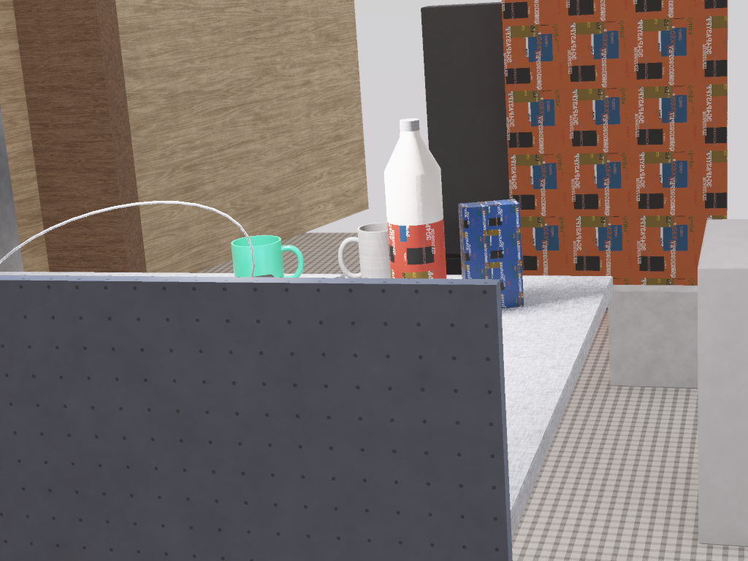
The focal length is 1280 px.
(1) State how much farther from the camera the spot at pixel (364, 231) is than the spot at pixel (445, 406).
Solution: 0.94 m
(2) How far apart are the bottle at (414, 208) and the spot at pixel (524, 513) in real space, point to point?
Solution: 1.69 m
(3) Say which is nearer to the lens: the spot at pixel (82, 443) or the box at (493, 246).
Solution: the spot at pixel (82, 443)
